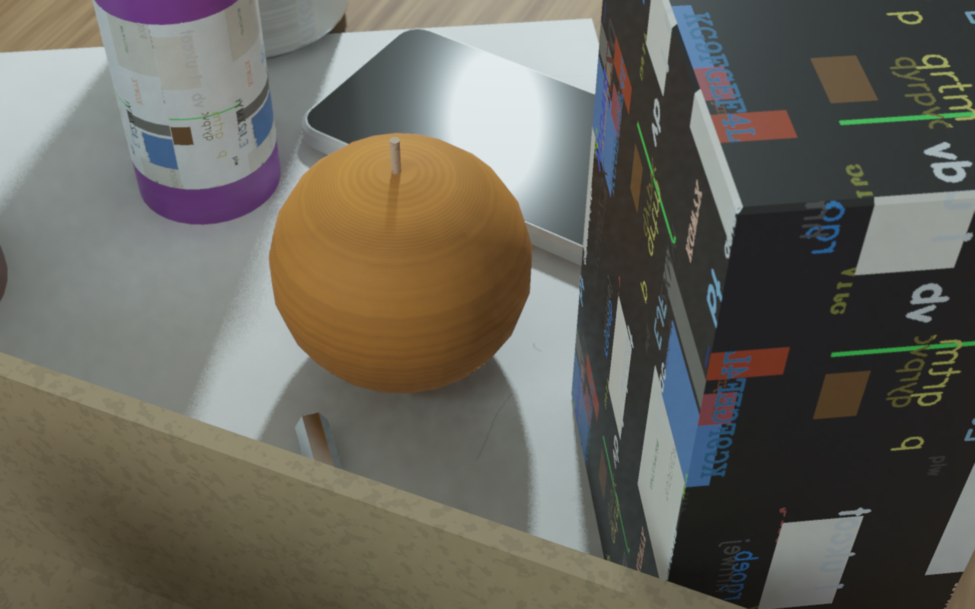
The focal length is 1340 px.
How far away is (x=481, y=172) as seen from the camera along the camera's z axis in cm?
35.0

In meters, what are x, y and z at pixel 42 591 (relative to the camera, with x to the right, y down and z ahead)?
(-0.109, 0.070, 0.328)

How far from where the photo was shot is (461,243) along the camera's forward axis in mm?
334

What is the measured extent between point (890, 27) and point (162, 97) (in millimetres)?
231

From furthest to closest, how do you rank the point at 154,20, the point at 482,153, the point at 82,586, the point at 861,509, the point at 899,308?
the point at 482,153, the point at 154,20, the point at 82,586, the point at 861,509, the point at 899,308

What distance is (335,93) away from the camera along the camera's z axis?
0.456 meters

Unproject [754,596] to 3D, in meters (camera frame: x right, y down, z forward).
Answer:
(0.053, 0.058, 0.267)

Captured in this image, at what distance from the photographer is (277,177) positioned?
0.434 meters

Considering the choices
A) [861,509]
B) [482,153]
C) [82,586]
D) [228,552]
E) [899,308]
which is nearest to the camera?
[899,308]

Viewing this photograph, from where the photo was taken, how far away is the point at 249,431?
1.201 feet

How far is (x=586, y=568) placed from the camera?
9.82 inches

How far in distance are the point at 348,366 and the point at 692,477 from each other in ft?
0.436

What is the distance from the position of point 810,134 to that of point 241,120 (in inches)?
9.34

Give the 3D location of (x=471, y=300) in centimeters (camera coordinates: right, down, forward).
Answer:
(-0.4, -0.1, 33.6)

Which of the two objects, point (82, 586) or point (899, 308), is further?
point (82, 586)

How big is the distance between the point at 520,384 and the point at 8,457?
139mm

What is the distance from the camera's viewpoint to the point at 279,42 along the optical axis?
475 mm

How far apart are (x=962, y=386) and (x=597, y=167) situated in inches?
4.17

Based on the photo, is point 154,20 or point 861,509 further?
point 154,20

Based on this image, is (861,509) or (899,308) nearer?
(899,308)

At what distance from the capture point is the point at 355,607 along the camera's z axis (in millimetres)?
291

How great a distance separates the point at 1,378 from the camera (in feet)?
0.925

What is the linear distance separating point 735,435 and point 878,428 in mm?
25
